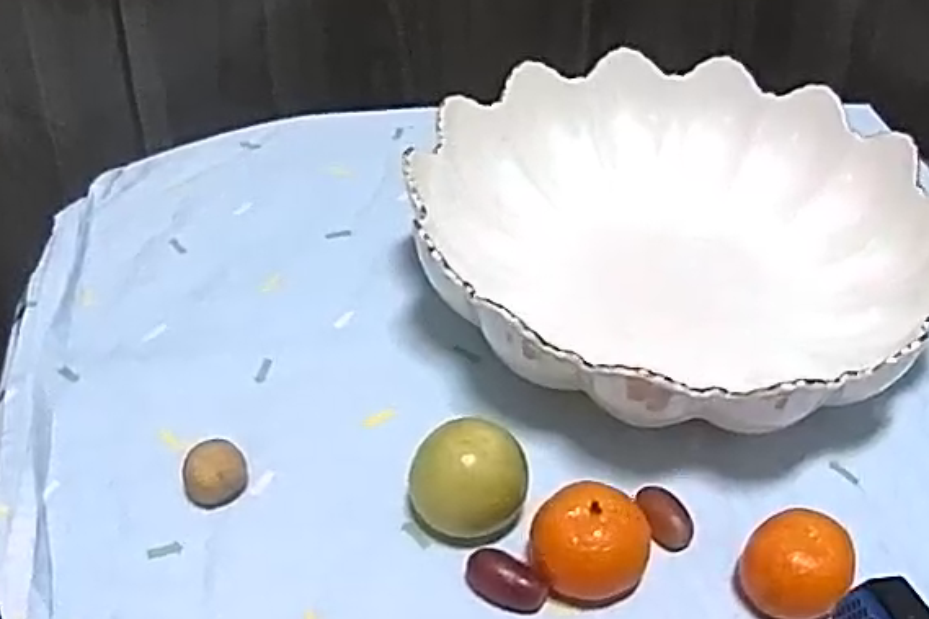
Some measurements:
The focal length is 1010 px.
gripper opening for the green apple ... 4.6 cm
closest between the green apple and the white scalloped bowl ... the green apple
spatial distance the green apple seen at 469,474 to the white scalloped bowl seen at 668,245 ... 22.0 cm
